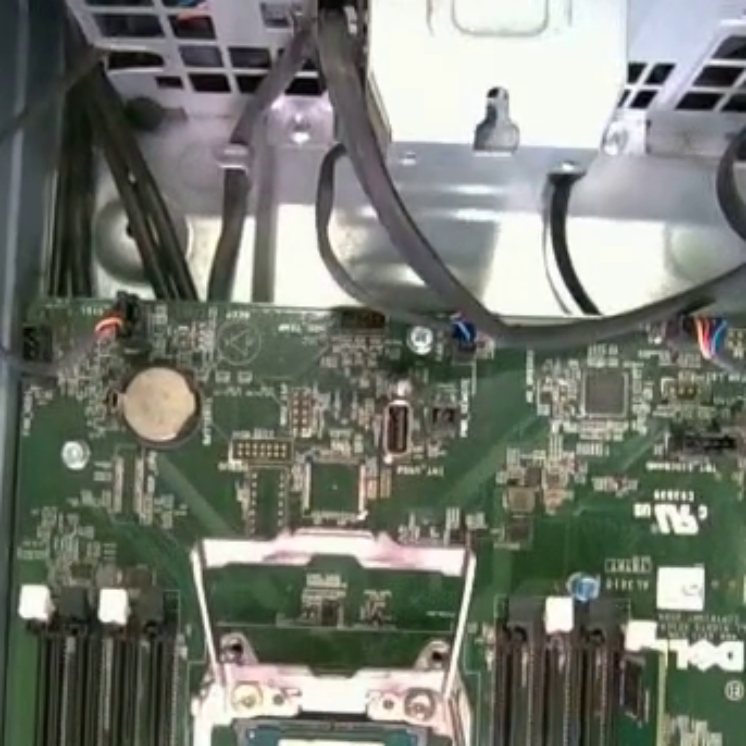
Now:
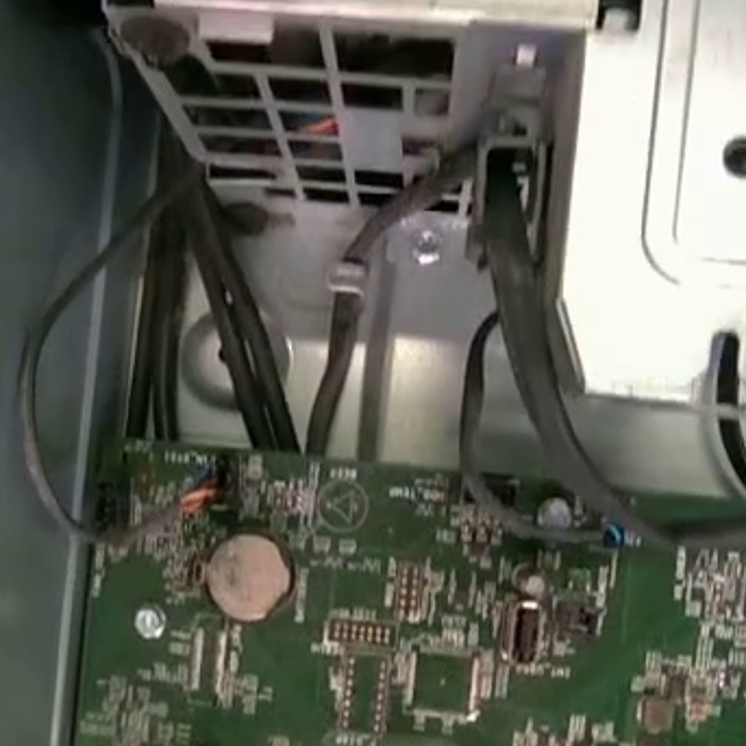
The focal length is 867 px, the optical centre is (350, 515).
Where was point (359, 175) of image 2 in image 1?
[233, 53]
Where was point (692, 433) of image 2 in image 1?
[538, 277]
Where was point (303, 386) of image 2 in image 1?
[202, 255]
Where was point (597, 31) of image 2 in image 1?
out of view
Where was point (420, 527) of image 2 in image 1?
[307, 355]
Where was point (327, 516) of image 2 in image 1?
[226, 352]
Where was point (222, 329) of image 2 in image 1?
[128, 206]
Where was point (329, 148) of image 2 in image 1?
[204, 26]
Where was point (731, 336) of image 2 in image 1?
[502, 90]
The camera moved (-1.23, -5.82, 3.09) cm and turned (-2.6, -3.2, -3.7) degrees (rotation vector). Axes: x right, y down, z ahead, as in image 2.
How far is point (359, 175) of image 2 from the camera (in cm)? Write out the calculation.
In image 1: (233, 53)
Lens distortion: small
Corrected for the turn = (233, 53) rotated by (2.6, 3.2, 3.7) degrees = (311, -1)
Parallax in y = -1 - 175 = -176 px
Pixels from centre = -1 - 515 = -516 px
Depth = (focal length * move down - pixels from centre * move ahead) / parallax = (867 * (-5.82) - (-516) * 3.09) / (-176) = (-5045.94 - (-1594.44)) / (-176) = -3451.5 / (-176) = 19.6 cm
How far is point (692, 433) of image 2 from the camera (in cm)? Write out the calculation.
In image 1: (538, 277)
Lens distortion: small
Corrected for the turn = (538, 277) rotated by (2.6, 3.2, 3.7) degrees = (609, 245)
Parallax in y = 245 - 433 = -188 px
Pixels from centre = 245 - 515 = -270 px
Depth = (focal length * move down - pixels from centre * move ahead) / parallax = (867 * (-5.82) - (-270) * 3.09) / (-188) = (-5045.94 - (-834.3)) / (-188) = -4211.64 / (-188) = 22.4 cm
